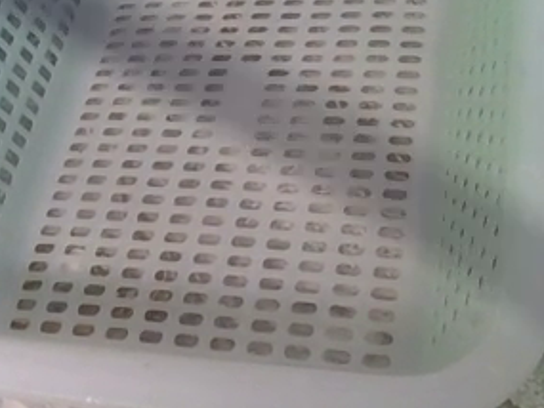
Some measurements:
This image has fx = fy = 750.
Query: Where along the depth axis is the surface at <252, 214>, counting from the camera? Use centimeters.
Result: 33.3cm
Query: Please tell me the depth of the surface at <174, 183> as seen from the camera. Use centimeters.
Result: 35.0cm
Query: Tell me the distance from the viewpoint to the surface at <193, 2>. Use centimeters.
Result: 41.1cm
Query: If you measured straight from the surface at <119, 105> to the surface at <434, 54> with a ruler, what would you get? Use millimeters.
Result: 159mm
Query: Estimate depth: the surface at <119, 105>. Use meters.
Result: 0.384m
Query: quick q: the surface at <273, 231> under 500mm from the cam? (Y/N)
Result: Y
